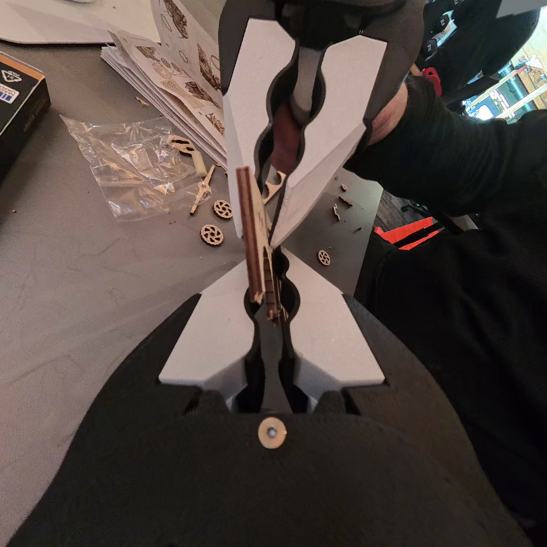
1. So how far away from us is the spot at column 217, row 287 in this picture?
about 9.9 cm
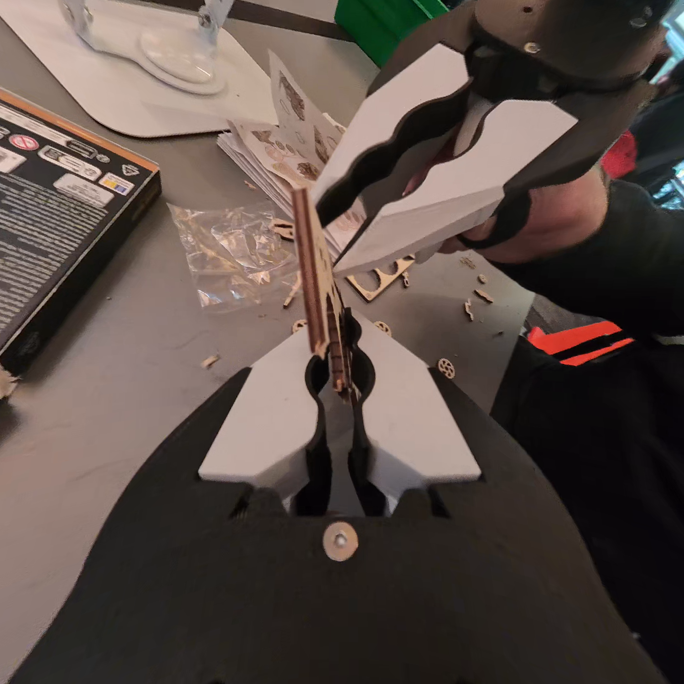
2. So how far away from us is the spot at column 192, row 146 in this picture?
about 25.8 cm
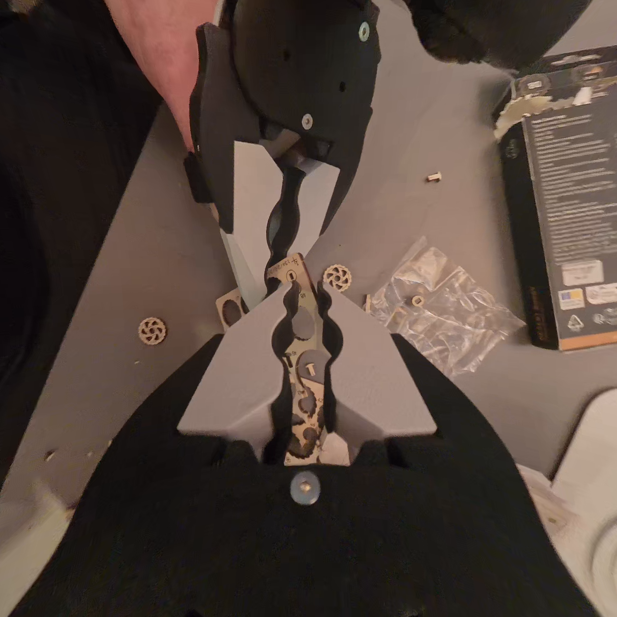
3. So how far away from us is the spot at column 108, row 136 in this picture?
about 20.9 cm
